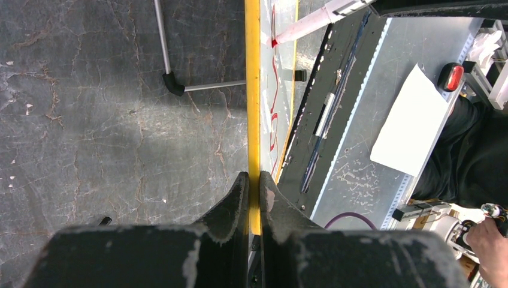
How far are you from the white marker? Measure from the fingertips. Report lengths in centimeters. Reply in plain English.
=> From the end effector fingertips to the white marker it is 8.8 centimeters.
